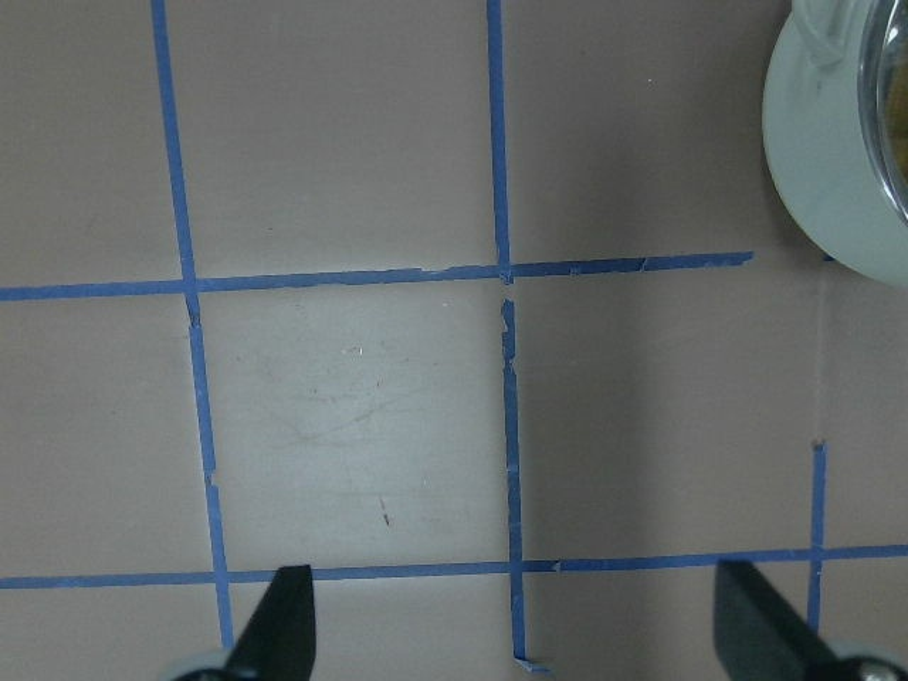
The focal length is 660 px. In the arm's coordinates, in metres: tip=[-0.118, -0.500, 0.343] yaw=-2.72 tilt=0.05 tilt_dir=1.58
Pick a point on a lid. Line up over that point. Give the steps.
Lid: pixel (884, 50)
Going straight down, the gripper lands at: (483, 347)
Gap right in the image ≈ 0.210 m
Gap up in the image ≈ 0.181 m
Image right, in the arm's axes = (cos(yaw), sin(yaw)) = (cos(-2.72), sin(-2.72)) = (-0.912, -0.409)
Image up, in the arm's axes = (-sin(yaw), cos(yaw)) = (0.409, -0.912)
Move = gap right × image right + gap up × image up = 0.210 × (-0.912, -0.409) + 0.181 × (0.409, -0.912) = (-0.117, -0.251) m
Goal = tip + move = (-0.118, -0.500) + (-0.117, -0.251) = (-0.235, -0.751) m
Length of the move = √((-0.117)² + (-0.251)²) = 0.277 m
Lined up before moving (within 0.02 m)? 0.277 ≥ 0.02, so no
